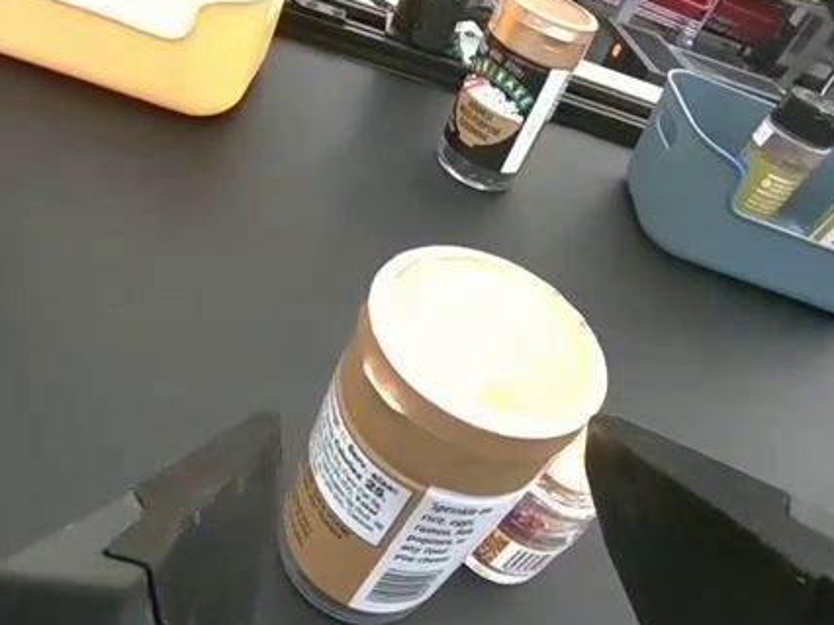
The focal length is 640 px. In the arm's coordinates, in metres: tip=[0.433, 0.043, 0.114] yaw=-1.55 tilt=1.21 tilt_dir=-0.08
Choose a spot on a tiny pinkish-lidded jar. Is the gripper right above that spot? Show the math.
Tiny pinkish-lidded jar: at (535, 528)
Spot straight below the gripper: below the picture
Error right in the picture ≈ 0.063 m
Error up in the picture ≈ 0.039 m
Picture right, in the arm's axes = (cos(yaw), sin(yaw)) = (cos(-1.55), sin(-1.55)) = (0.021, -1.000)
Picture up, in the arm's axes = (-sin(yaw), cos(yaw)) = (1.000, 0.021)
Move = error right × picture right + error up × picture up = 0.063 × (0.021, -1.000) + 0.039 × (1.000, 0.021) = (0.040, -0.062) m
Target = tip + move = (0.433, 0.043) + (0.040, -0.062) = (0.473, -0.019) m
Distance to move = √(0.040² + (-0.062)²) = 0.074 m
Lined up (within 0.02 m)? 0.074 ≥ 0.02, so no
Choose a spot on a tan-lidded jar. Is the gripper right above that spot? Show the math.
Tan-lidded jar: at (455, 435)
Spot straight below the gripper: below the picture
Error right in the picture ≈ 0.009 m
Error up in the picture ≈ 0.013 m
Picture right, in the arm's axes = (cos(yaw), sin(yaw)) = (cos(-1.55), sin(-1.55)) = (0.021, -1.000)
Picture up, in the arm's axes = (-sin(yaw), cos(yaw)) = (1.000, 0.021)
Move = error right × picture right + error up × picture up = 0.009 × (0.021, -1.000) + 0.013 × (1.000, 0.021) = (0.013, -0.009) m
Target = tip + move = (0.433, 0.043) + (0.013, -0.009) = (0.446, 0.034) m
Distance to move = √(0.013² + (-0.009)²) = 0.016 m
Lined up (within 0.02 m)? 0.016 < 0.02, so yes
